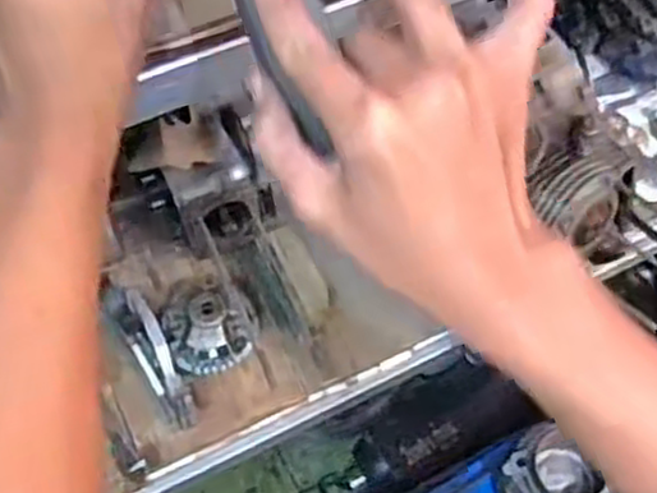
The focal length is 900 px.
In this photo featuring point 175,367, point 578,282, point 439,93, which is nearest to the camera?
point 439,93

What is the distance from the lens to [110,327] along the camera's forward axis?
0.967 meters

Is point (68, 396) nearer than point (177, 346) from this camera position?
Yes

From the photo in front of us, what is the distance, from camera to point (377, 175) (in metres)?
0.314

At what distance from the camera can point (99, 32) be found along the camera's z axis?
0.360 metres

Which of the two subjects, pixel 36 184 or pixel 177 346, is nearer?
pixel 36 184

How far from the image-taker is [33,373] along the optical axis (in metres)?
0.327

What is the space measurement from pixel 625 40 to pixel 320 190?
2.781 feet

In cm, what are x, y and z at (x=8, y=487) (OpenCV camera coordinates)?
(-10.5, 7.9, 31.0)

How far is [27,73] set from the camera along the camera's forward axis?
0.360 meters

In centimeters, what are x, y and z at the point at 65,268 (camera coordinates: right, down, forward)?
(-9.8, 0.8, 34.6)

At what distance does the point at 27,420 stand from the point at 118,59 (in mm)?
146

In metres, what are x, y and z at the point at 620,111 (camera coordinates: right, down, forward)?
(0.367, -0.169, 1.111)

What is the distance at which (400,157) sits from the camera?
12.26 inches

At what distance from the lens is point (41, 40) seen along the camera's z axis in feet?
1.161

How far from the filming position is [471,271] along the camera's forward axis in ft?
1.092

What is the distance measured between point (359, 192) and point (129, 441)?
67.9 cm

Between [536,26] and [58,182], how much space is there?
191 millimetres

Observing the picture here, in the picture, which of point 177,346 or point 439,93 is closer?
point 439,93

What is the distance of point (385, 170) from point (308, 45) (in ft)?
0.182

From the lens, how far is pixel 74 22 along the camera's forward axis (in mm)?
354

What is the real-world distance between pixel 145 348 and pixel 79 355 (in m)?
0.616

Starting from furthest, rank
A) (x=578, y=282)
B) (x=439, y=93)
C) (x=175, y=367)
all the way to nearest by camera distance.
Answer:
(x=175, y=367) > (x=578, y=282) > (x=439, y=93)
